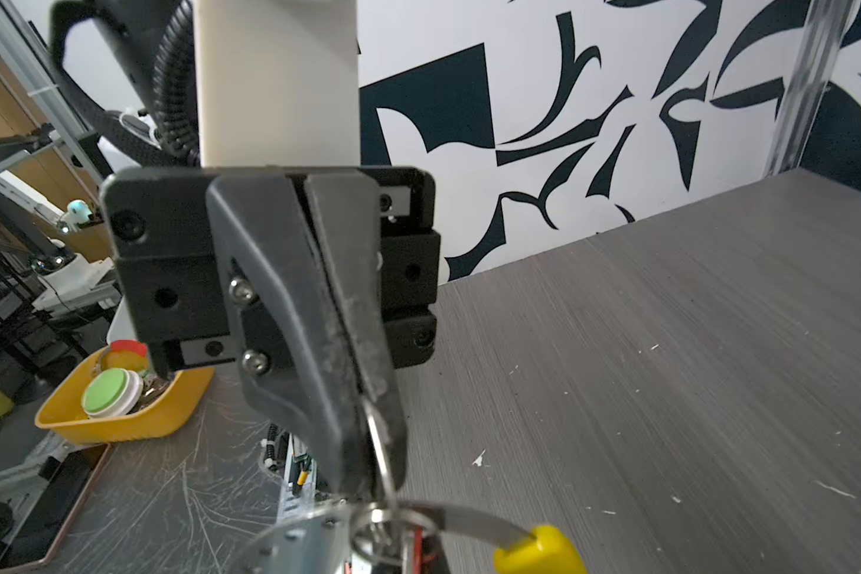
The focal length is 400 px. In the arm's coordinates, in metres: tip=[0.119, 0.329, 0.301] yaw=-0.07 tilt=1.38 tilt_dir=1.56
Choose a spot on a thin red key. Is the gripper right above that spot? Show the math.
Thin red key: pixel (417, 554)
Spot straight below the gripper: (403, 556)
Offset right in the picture ≈ 0.005 m
Offset up in the picture ≈ -0.005 m
Picture right, in the arm's axes = (cos(yaw), sin(yaw)) = (cos(-0.07), sin(-0.07)) = (0.998, -0.070)
Picture up, in the arm's axes = (-sin(yaw), cos(yaw)) = (0.070, 0.998)
Move = offset right × picture right + offset up × picture up = 0.005 × (0.998, -0.070) + (-0.005) × (0.070, 0.998) = (0.005, -0.005) m
Goal = tip + move = (0.119, 0.329) + (0.005, -0.005) = (0.124, 0.324) m
Distance to move = √(0.005² + (-0.005)²) = 0.007 m
Lined up (within 0.02 m)? 0.007 < 0.02, so yes
